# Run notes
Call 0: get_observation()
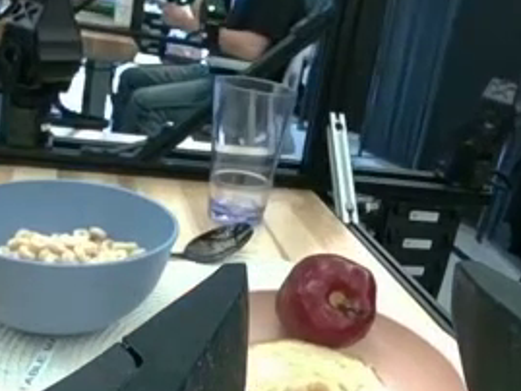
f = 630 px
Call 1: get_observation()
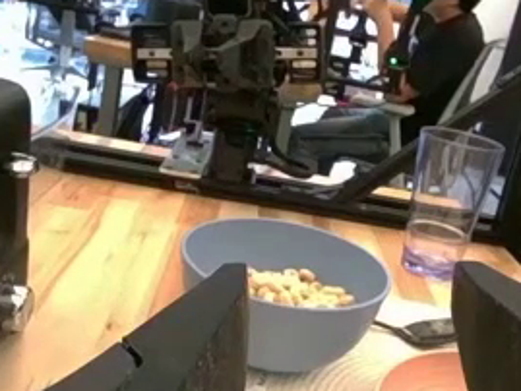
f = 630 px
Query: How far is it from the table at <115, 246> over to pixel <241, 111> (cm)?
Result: Somewhere around 24.8 cm.
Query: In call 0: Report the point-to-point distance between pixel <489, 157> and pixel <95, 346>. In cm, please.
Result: About 67.5 cm, straight-line.
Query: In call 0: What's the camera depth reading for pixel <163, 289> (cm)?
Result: Roughly 50.4 cm.
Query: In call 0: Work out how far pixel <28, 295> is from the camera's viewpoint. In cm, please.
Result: The depth is 38.5 cm.
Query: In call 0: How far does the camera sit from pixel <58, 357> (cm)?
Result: 39.9 cm.
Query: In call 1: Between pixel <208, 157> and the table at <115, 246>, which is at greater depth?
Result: I think pixel <208, 157>.
